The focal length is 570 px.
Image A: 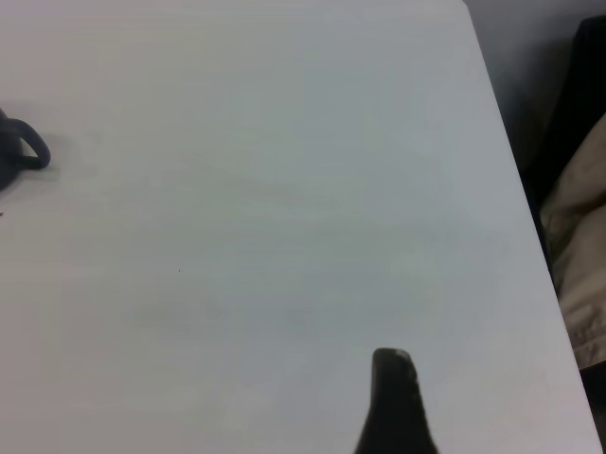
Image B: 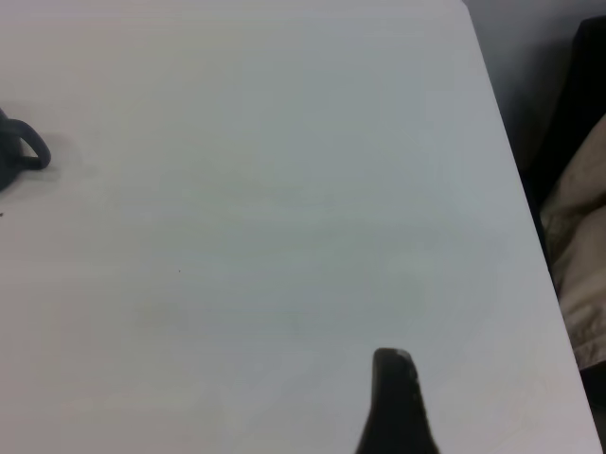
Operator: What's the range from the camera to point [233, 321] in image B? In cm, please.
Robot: I'd say 49.9 cm.
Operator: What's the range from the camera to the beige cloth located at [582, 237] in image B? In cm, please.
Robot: 78.9 cm from the camera.
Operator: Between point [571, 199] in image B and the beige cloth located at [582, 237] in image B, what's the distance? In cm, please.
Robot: Around 9.4 cm.
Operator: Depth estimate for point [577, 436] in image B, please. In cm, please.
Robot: It's 45.6 cm away.
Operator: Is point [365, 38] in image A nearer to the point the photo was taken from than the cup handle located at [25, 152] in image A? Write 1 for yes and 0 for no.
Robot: 0
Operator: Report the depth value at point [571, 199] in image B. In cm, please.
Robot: Point [571, 199] in image B sits about 86.2 cm away.
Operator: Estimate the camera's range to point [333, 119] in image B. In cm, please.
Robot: Maybe 62.8 cm.
